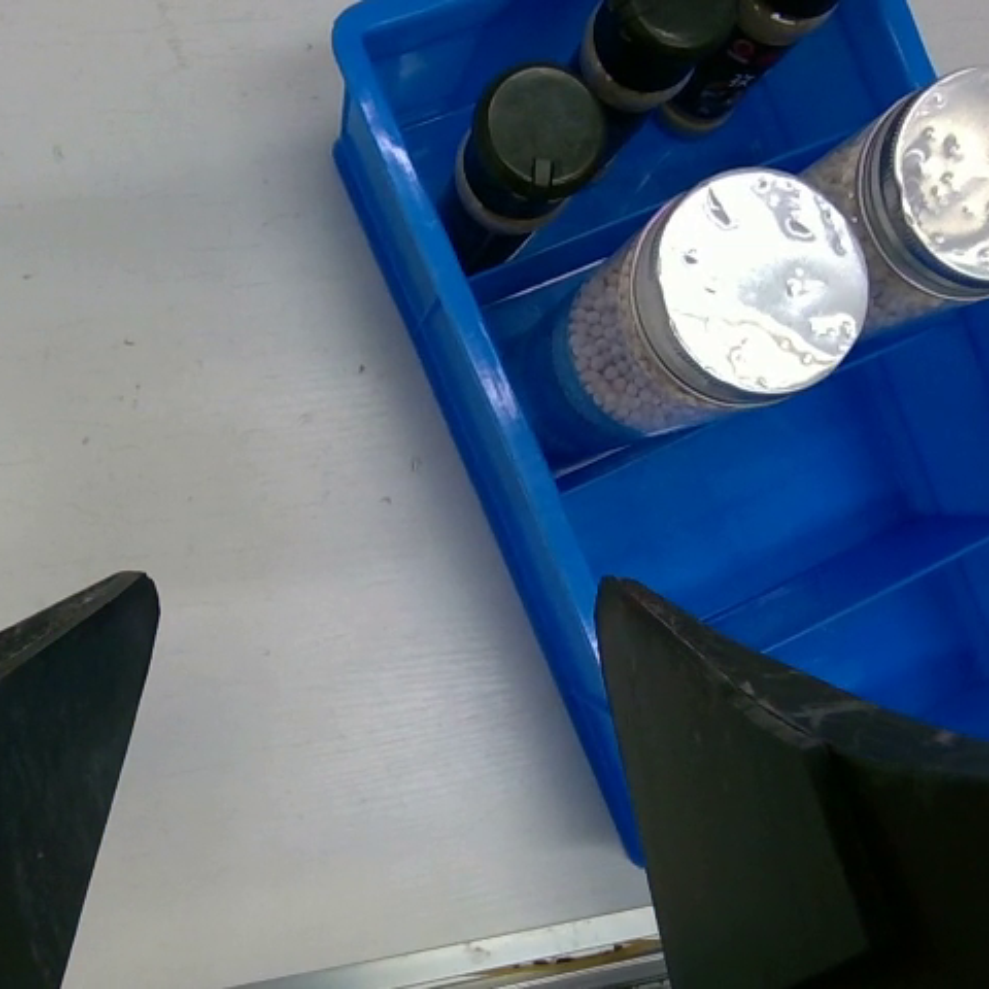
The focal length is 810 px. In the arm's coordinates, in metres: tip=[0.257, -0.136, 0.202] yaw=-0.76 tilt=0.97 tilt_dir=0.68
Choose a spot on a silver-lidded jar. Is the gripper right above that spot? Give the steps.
Silver-lidded jar: pixel (755, 281)
Spot straight below the gripper: (312, 577)
Gap right in the image ≈ 0.097 m
Gap up in the image ≈ 0.074 m
Image right, in the arm's axes = (cos(yaw), sin(yaw)) = (cos(-0.76), sin(-0.76)) = (0.725, -0.689)
Image up, in the arm's axes = (-sin(yaw), cos(yaw)) = (0.689, 0.725)
Move = gap right × image right + gap up × image up = 0.097 × (0.725, -0.689) + 0.074 × (0.689, 0.725) = (0.121, -0.013) m
New position = tip + move = (0.257, -0.136) + (0.121, -0.013) = (0.378, -0.149) m
Length of the move = √(0.121² + (-0.013)²) = 0.122 m
Lined up (within 0.02 m)? 0.122 ≥ 0.02, so no
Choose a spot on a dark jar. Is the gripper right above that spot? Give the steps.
Dark jar: pixel (536, 132)
Spot straight below the gripper: (312, 577)
Gap right in the image ≈ 0.057 m
Gap up in the image ≈ 0.132 m
Image right, in the arm's axes = (cos(yaw), sin(yaw)) = (cos(-0.76), sin(-0.76)) = (0.725, -0.689)
Image up, in the arm's axes = (-sin(yaw), cos(yaw)) = (0.689, 0.725)
Move = gap right × image right + gap up × image up = 0.057 × (0.725, -0.689) + 0.132 × (0.689, 0.725) = (0.132, 0.056) m
New position = tip + move = (0.257, -0.136) + (0.132, 0.056) = (0.389, -0.080) m
Length of the move = √(0.132² + 0.056²) = 0.143 m
Lined up (within 0.02 m)? 0.143 ≥ 0.02, so no
